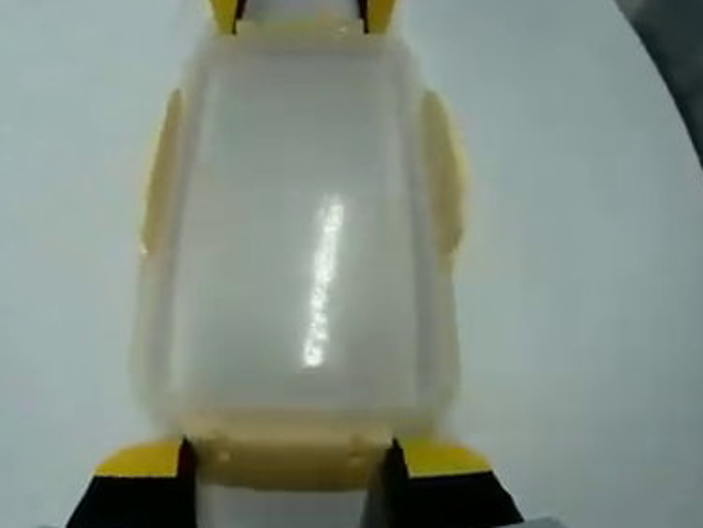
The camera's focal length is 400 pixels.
- Give your best guess for how wide the container is. Tell me briefly.
- That'd be about 4.7 inches.
